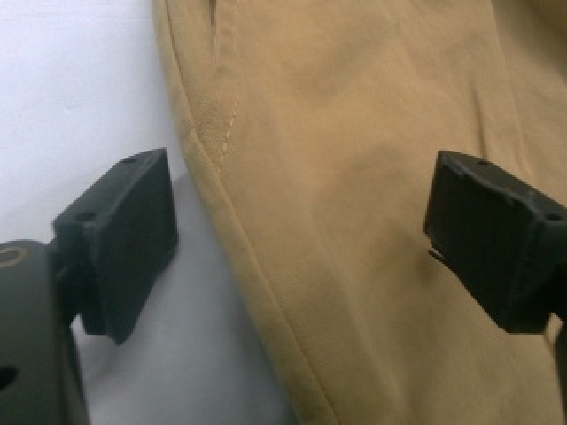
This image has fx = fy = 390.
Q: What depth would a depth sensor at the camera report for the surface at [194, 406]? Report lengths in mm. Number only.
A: 87
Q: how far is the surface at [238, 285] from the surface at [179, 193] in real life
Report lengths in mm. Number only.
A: 28
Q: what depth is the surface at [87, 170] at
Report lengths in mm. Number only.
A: 101
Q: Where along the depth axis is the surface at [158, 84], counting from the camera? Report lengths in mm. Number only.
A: 107
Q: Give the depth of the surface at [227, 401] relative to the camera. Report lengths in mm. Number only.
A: 89
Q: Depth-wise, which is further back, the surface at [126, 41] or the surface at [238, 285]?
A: surface at [126, 41]
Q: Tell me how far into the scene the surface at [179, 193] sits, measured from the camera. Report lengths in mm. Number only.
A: 98
